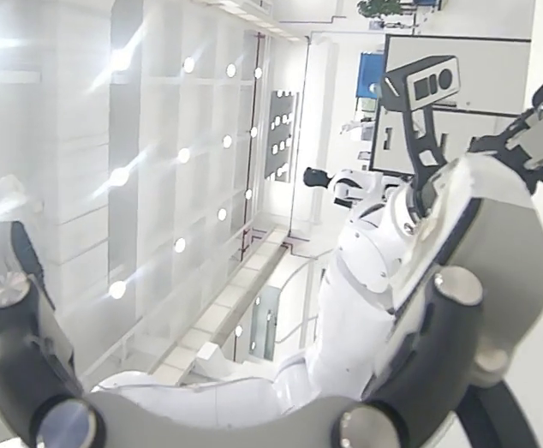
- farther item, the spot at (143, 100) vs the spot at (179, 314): The spot at (179, 314)
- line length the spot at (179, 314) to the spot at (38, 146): 316 centimetres
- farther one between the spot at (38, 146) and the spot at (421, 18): The spot at (421, 18)
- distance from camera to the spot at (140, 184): 475 centimetres
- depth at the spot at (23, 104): 339 centimetres
